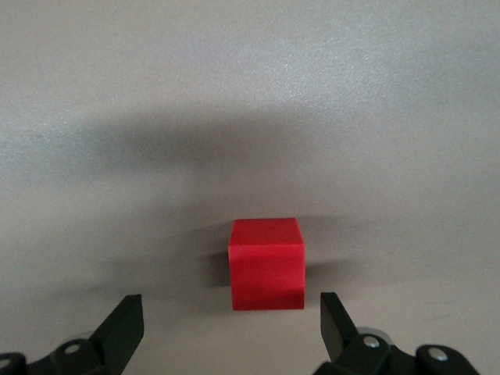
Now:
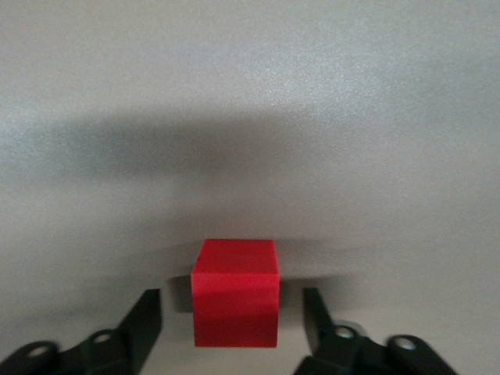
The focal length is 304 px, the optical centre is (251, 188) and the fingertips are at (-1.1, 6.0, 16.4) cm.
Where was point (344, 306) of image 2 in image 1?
[361, 276]
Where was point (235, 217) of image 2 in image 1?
[260, 199]
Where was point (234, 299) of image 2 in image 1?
[266, 267]
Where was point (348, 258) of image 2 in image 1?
[363, 231]
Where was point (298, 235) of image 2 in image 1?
[317, 213]
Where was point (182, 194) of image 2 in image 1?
[205, 181]
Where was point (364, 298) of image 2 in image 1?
[380, 268]
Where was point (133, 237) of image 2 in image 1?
[157, 223]
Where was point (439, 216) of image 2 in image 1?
[446, 190]
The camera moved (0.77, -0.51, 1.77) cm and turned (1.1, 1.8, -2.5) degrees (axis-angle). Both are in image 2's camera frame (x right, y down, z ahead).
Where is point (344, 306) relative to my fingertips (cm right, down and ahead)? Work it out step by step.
In image 1: (361, 276)
Lens distortion: small
With the camera's turn undone = (361, 276) rotated by (-1.1, -1.8, 2.5) degrees = (347, 286)
Parallax in y = 286 - 306 = -20 px
Pixels from centre = 286 - 188 = 98 px
Depth = (focal length * move down - pixels from centre * move ahead) / parallax = (304 * (-0.51) - 98 * 1.77) / (-20) = (-155.04 - 173.46) / (-20) = -328.5 / (-20) = 16.4 cm
Right of the camera = (x - centre x) * depth / focal length = (344 - 251) * 16.4 / 304 = 5.0 cm
Down from the camera = (y - centre y) * depth / focal length = (306 - 188) * 16.4 / 304 = 6.4 cm
From the fingertips = (right, down, depth) - fingertips = (5.0, 6.4, 16.4) - (-1.1, 6.0, 16.4) = (6.1, 0.4, 0.0) cm
Between the fingers? no
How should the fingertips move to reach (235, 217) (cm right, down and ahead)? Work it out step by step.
In image 1: (260, 199)
Lens distortion: small
With the camera's turn undone = (260, 199) rotated by (-1.1, -1.8, 2.5) degrees = (250, 205)
Parallax in x = 250 - 235 = 15 px
Pixels from centre = 250 - 251 = -1 px
Depth = (focal length * move right - pixels from centre * move ahead) / parallax = (304 * 0.77 - (-1) * 1.77) / 15 = (234.08 - (-1.77)) / 15 = 235.85 / 15 = 15.7 cm
Right of the camera = (x - centre x) * depth / focal length = (235 - 251) * 15.7 / 304 = -0.8 cm
Down from the camera = (y - centre y) * depth / focal length = (217 - 188) * 15.7 / 304 = 1.5 cm
From the fingertips = (right, down, depth) - fingertips = (-0.8, 1.5, 15.7) - (-1.1, 6.0, 16.4) = (0.3, -4.5, -0.7) cm
Between the fingers? no
